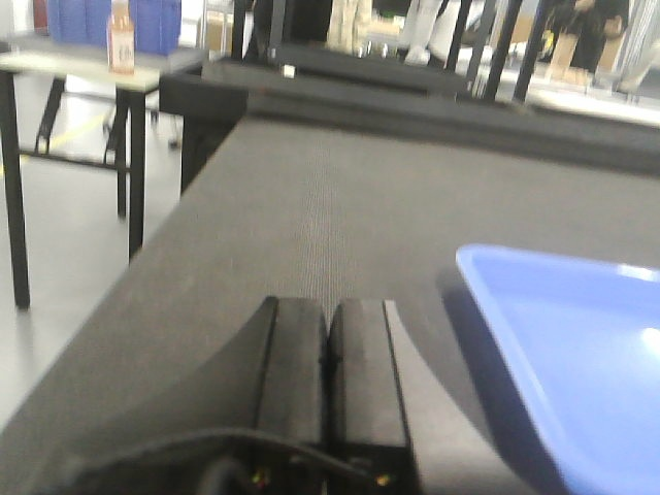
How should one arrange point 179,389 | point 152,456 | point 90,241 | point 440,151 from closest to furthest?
point 152,456 < point 179,389 < point 440,151 < point 90,241

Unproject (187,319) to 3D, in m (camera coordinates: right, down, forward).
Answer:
(-0.090, 0.065, 0.353)

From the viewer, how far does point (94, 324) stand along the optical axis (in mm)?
333

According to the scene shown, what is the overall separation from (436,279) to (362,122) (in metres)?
0.53

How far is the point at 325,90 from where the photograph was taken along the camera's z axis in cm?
94.3

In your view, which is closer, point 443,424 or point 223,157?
point 443,424

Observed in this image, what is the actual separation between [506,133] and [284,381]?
948 millimetres

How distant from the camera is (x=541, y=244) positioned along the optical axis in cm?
57.8

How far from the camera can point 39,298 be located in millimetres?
1653

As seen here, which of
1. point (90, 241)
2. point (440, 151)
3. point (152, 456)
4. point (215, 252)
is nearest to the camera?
point (152, 456)

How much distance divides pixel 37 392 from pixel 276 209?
1.062 feet

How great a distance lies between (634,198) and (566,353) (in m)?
0.54

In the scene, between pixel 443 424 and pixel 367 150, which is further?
pixel 367 150

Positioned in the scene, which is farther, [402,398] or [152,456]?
[402,398]

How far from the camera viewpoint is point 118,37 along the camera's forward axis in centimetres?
125.0

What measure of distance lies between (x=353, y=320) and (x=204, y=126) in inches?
36.06

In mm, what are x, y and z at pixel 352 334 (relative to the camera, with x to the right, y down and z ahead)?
(7, 21, 98)

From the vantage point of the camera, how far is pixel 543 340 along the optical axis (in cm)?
39.4

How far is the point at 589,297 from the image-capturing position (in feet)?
1.48

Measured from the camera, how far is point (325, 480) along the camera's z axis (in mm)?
69

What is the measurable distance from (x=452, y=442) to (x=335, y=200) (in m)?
0.55

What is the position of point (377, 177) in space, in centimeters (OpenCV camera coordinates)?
(8.5, -6.7, 72.1)

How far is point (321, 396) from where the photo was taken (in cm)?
8.0
